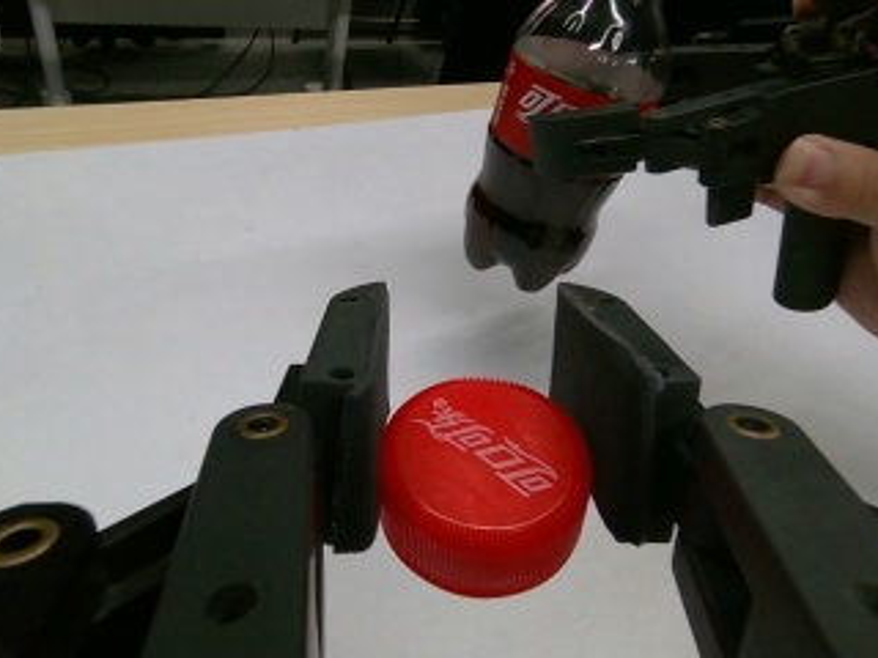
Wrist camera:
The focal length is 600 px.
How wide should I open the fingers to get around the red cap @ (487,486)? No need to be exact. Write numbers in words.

Three centimetres

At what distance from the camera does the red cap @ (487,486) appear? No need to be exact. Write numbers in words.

Eight centimetres

